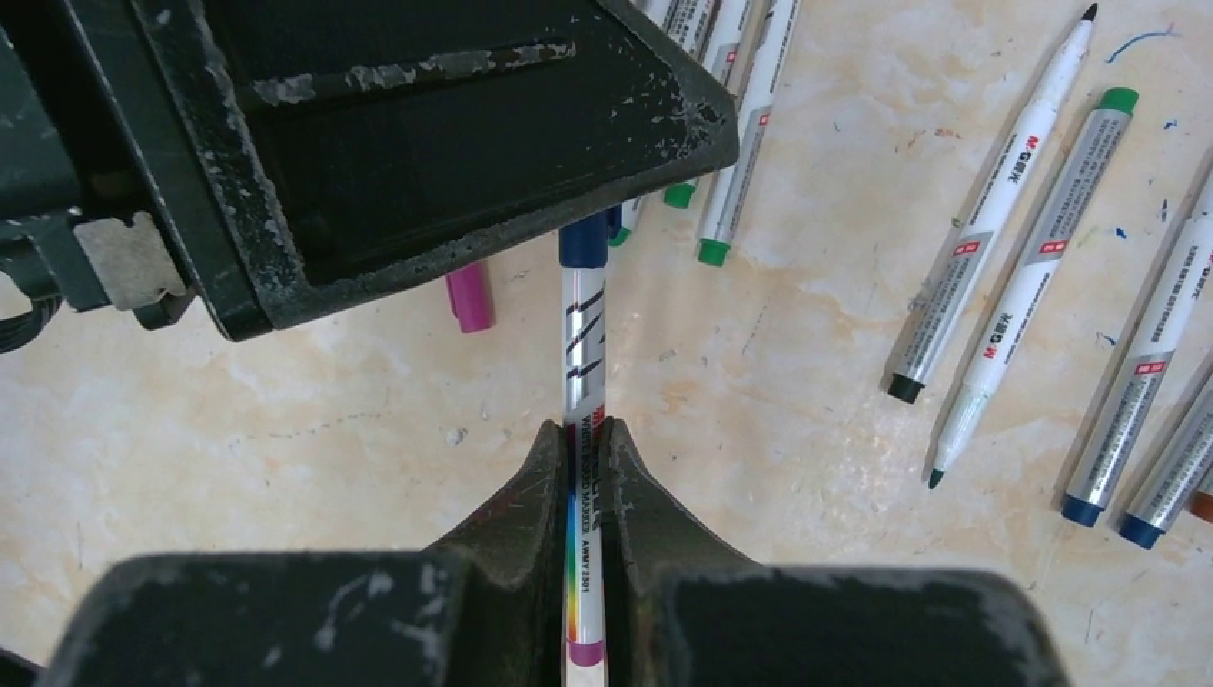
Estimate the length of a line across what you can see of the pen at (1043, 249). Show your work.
Real size ≈ 13.4 cm
Endpoints: (930, 482), (1122, 89)
Size in the image = √((1122 − 930)² + (482 − 89)²) = 437 px
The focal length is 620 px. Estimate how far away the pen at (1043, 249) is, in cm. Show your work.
Distance from the camera = focal length × real size ÷ size in the image = 620 × 13.4 ÷ 437 = 19.0 cm
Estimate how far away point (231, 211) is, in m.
0.07
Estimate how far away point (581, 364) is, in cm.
13.8
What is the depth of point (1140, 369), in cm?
18.8
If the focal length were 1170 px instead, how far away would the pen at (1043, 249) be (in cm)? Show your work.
Distance from the camera = focal length × real size ÷ size in the image = 1170 × 13.4 ÷ 437 = 35.9 cm
